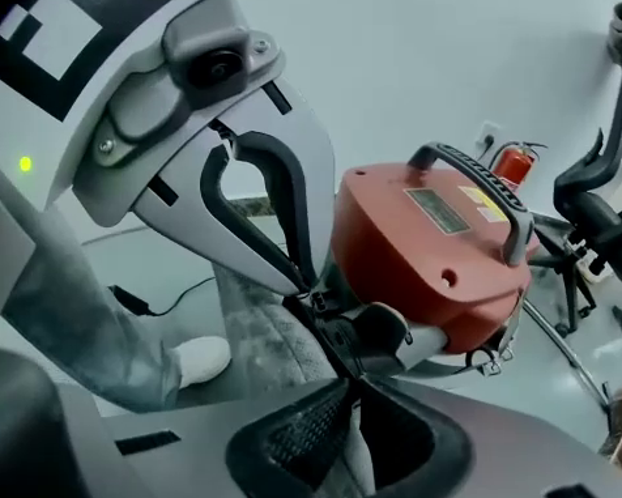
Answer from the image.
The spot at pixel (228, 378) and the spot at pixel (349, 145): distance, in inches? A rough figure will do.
My estimate is 31 inches.
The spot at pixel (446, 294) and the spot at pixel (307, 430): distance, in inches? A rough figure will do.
My estimate is 4 inches.
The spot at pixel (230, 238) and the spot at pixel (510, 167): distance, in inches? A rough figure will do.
My estimate is 37 inches.
